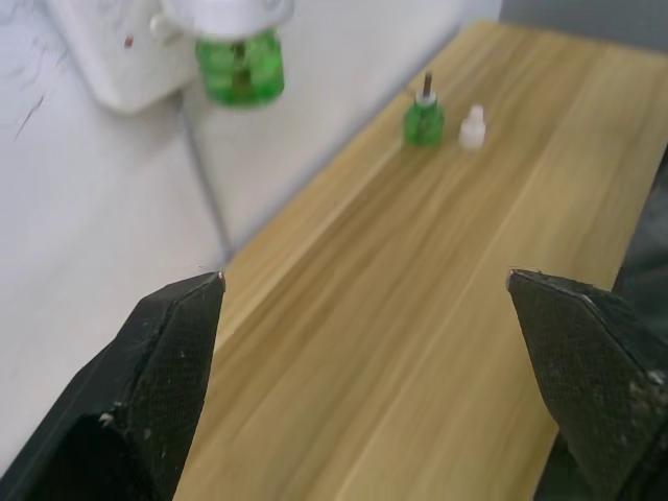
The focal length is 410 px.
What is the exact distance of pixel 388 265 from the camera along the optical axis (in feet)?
1.231

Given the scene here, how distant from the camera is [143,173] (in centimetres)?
27.0

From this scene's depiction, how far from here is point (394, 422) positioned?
0.972ft

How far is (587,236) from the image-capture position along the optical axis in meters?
0.368

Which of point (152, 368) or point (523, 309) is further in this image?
point (523, 309)

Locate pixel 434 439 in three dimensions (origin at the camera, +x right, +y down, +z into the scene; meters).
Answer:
(0.069, 0.133, 0.286)

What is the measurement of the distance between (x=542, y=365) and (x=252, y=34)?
16.9cm

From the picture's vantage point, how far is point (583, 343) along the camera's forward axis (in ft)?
0.240

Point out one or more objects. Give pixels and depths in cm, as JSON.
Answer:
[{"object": "small white cap", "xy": [472, 124], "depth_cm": 43.2}]

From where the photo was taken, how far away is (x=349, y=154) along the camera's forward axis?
459mm

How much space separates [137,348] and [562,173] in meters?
0.446

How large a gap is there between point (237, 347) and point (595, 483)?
302mm

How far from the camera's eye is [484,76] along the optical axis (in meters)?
0.518

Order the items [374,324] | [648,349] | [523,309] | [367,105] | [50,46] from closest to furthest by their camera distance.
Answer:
[648,349] → [523,309] → [50,46] → [374,324] → [367,105]

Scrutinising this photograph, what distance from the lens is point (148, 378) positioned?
6.2 cm

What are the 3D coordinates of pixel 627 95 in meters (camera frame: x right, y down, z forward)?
(0.340, -0.177, 0.481)

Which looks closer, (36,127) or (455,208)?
(36,127)

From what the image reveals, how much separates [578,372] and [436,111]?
39.4 centimetres
